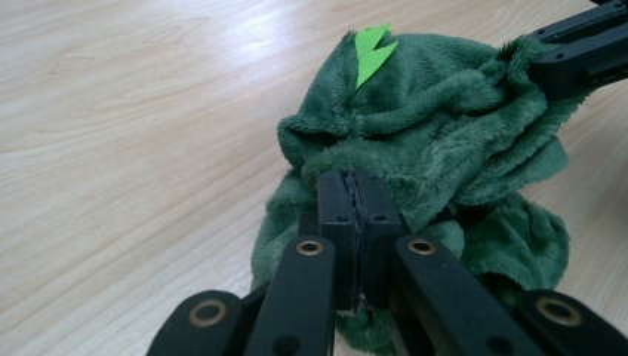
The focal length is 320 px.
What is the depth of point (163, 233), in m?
0.184
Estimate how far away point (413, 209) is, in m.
0.109
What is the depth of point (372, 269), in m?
0.079
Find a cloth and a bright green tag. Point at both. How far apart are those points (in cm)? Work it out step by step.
Cloth: pixel (446, 125), depth ≈ 14.7 cm
Bright green tag: pixel (372, 57), depth ≈ 15.5 cm
Gap in the image plane ≈ 4.7 cm
Depth gap = 15.5 - 14.7 = 0.8 cm
Straight-line distance = sqrt(gap in the image plane^2 + depth gap^2) = sqrt(4.7^2 + 0.8^2) = 4.8 cm
